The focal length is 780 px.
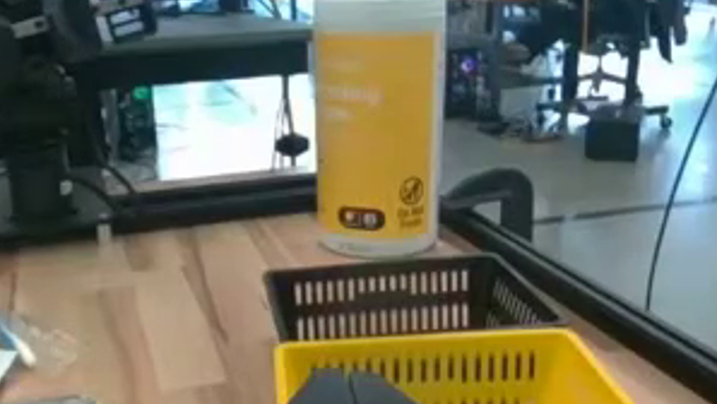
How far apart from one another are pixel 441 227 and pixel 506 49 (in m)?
4.21

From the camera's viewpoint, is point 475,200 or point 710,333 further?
point 710,333

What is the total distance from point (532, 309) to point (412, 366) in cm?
10.1

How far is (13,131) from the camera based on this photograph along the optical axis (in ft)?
2.19

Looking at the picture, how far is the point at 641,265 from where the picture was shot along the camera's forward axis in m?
2.87

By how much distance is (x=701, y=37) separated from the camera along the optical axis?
5.34m

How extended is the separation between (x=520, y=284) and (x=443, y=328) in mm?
70

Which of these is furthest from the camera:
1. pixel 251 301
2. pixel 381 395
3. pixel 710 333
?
pixel 710 333

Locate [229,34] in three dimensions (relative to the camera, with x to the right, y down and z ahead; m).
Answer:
(-0.178, -0.227, 1.075)

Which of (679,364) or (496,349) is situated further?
(679,364)

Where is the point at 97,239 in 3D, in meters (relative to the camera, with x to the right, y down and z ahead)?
(-0.244, 0.035, 0.709)

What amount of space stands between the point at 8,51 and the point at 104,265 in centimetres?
20.5

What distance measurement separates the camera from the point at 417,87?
0.62 m

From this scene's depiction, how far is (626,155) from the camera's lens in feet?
13.74

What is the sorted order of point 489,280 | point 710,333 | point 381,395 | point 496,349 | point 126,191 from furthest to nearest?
point 710,333 → point 126,191 → point 489,280 → point 496,349 → point 381,395

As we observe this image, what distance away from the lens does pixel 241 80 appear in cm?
115.1

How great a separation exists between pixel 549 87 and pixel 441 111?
4351mm

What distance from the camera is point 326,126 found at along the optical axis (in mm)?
649

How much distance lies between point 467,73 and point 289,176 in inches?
169.52

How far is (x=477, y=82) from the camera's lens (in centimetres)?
497.6

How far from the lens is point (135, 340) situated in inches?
20.23

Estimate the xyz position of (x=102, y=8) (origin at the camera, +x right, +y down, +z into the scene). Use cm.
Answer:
(-18.9, -14.2, 57.0)

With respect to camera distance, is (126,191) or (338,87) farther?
(126,191)
